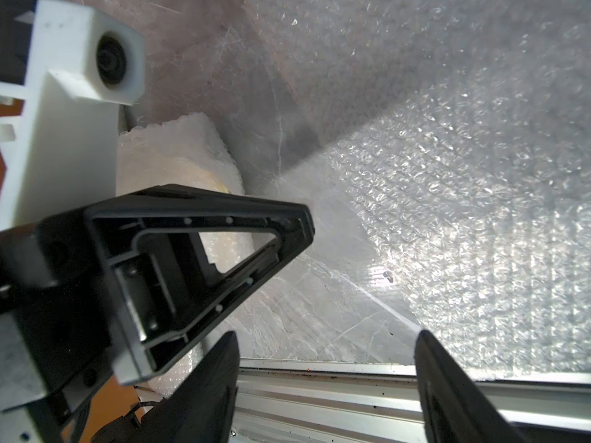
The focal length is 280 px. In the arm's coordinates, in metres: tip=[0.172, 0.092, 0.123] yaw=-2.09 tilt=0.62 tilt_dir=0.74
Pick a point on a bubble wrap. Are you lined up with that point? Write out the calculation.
Bubble wrap: at (512, 84)
Where the gripper would land if lowered vertically: (426, 229)
Offset right in the picture ~ 0.035 m
Offset up in the picture ~ 0.083 m
Picture right, in the arm's axes = (cos(yaw), sin(yaw)) = (cos(-2.09), sin(-2.09)) = (-0.496, -0.868)
Picture up, in the arm's axes = (-sin(yaw), cos(yaw)) = (0.868, -0.496)
Move = offset right * picture right + offset up * picture up = 0.035 * (-0.496, -0.868) + 0.083 * (0.868, -0.496) = (0.055, -0.072) m
Target = tip + move = (0.172, 0.092) + (0.055, -0.072) = (0.227, 0.020) m
Distance to move = sqrt(0.055**2 + (-0.072)**2) = 0.091 m
Lined up (within 0.02 m)? 0.091 >= 0.02, so no
